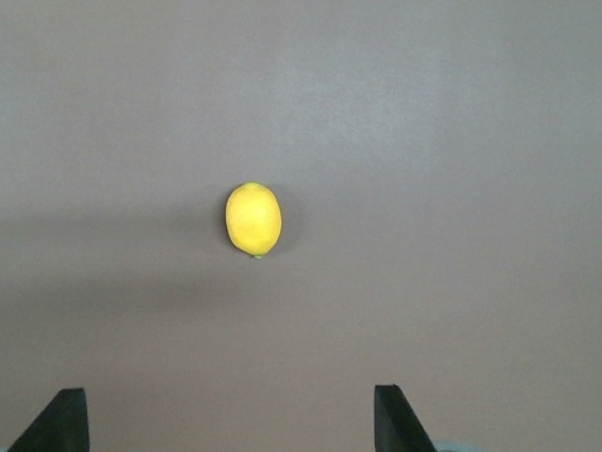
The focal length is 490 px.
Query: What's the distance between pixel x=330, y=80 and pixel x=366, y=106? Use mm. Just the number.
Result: 55
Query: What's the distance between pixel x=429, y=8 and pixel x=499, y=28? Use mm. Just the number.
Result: 88
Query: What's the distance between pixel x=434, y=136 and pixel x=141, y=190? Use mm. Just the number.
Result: 365
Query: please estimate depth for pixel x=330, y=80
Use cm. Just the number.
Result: 58.7
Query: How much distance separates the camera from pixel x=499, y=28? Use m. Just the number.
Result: 0.594
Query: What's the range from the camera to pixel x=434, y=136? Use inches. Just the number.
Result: 23.9
